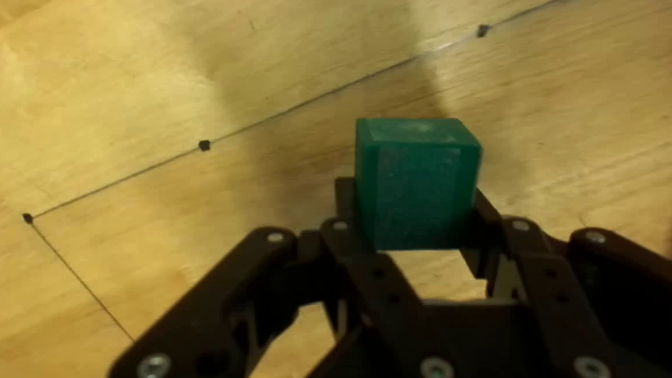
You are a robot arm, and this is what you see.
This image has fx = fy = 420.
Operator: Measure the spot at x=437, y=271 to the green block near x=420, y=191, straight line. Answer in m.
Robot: 0.106 m.
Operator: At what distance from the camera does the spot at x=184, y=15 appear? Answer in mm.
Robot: 181 mm.
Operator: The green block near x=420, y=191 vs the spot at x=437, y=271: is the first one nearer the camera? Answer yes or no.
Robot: Yes.
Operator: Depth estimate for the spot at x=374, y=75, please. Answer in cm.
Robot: 18.8 cm.
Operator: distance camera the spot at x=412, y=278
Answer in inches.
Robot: 9.2 in.
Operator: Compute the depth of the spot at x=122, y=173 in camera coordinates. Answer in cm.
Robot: 21.0 cm.
